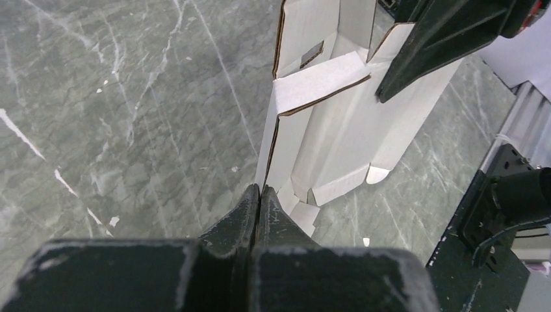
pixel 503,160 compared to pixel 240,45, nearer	Pixel 240,45.
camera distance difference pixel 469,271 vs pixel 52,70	3.2 in.
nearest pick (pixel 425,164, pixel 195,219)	Pixel 195,219.
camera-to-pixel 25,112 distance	9.2 in.
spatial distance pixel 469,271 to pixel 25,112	19.1 in.
